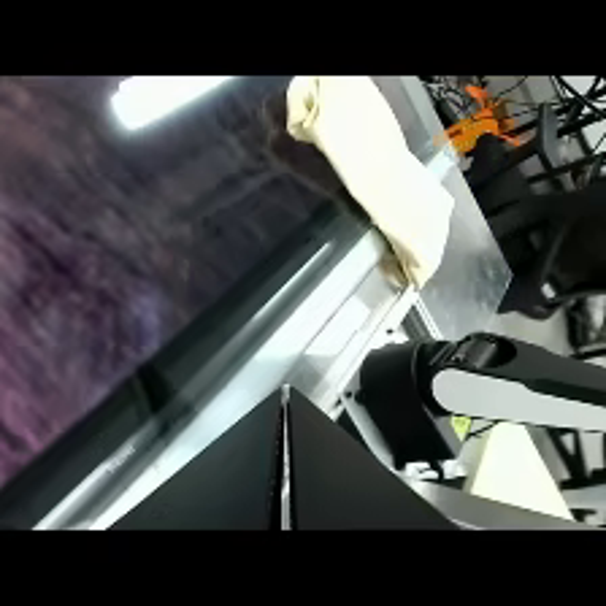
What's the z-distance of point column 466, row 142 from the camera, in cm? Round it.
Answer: 250 cm
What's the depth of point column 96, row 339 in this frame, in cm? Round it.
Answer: 53 cm
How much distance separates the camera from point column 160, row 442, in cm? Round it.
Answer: 55 cm
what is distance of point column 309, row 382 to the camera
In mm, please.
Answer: 698 mm
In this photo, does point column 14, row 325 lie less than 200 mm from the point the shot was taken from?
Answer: No
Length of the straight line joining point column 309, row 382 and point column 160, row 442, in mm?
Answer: 202 mm
